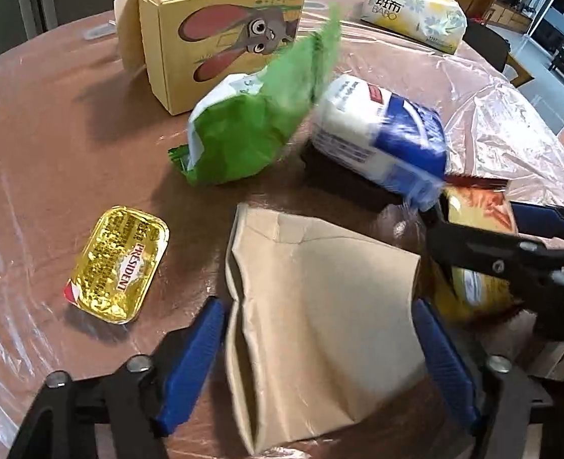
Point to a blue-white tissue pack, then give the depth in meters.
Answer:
(381, 133), 0.119 meters

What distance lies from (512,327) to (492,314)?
3.1 cm

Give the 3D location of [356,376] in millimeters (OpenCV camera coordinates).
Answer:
(28, 58, 110)

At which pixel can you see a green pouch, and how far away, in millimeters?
[245, 133], 111 millimeters

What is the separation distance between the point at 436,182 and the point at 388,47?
0.731 ft

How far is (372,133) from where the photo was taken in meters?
0.119

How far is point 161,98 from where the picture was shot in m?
0.168

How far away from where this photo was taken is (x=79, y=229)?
5.13 inches

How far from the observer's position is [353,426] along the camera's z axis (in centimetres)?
10.6

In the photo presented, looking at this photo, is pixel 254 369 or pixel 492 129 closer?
pixel 254 369

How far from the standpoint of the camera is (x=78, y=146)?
154mm

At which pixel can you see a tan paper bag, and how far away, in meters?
(320, 341), 0.115 meters

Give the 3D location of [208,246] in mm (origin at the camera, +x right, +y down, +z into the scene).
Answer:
(-33, 8, 137)

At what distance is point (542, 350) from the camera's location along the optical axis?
12.5cm

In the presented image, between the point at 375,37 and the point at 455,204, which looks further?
the point at 375,37

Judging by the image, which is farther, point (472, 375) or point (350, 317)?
point (350, 317)

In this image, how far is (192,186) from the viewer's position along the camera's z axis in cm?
15.1

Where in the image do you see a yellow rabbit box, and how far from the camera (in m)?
(219,29), 0.137 m

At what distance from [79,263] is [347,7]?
38.4cm

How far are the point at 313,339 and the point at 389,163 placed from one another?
79mm

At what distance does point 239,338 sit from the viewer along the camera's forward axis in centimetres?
11.3

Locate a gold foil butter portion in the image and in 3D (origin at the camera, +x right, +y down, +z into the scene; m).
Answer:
(118,265), at (-0.066, 0.014, 0.112)
